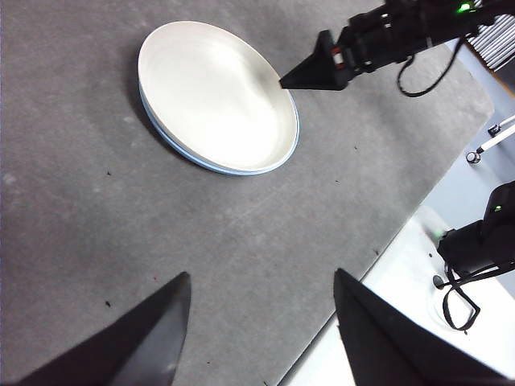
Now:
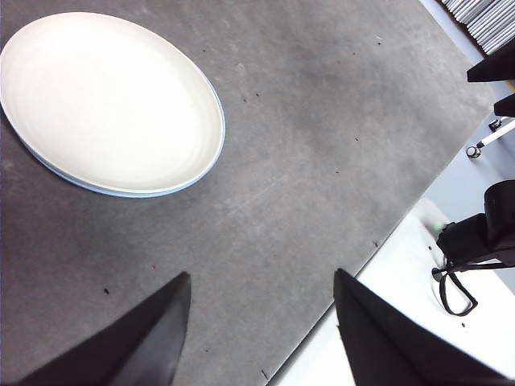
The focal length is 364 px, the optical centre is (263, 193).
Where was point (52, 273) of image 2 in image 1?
[54, 286]
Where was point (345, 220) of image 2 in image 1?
[345, 229]
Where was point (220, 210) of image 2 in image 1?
[220, 220]
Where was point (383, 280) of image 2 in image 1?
[384, 288]
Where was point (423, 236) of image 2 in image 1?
[424, 243]
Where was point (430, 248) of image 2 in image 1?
[430, 255]
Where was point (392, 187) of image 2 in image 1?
[391, 195]
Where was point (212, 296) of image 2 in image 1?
[213, 307]
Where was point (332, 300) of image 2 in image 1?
[333, 309]
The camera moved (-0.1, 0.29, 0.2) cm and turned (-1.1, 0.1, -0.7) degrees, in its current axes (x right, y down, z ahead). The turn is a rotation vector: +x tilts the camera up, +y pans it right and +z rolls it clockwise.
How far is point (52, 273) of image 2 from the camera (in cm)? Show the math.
In image 1: (54, 286)
Lens distortion: small
With the camera's turn undone = (54, 286) rotated by (1.1, -0.1, 0.7) degrees = (53, 276)
Disparity in y = 276 - 273 = 3 px, too small to triangulate
Depth ~ 29.2 cm
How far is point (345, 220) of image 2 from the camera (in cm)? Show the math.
In image 1: (345, 229)
Lens distortion: small
With the camera's turn undone = (345, 229) rotated by (1.1, -0.1, 0.7) degrees = (344, 223)
Disparity in y = 223 - 220 = 3 px, too small to triangulate
Depth ~ 46.7 cm
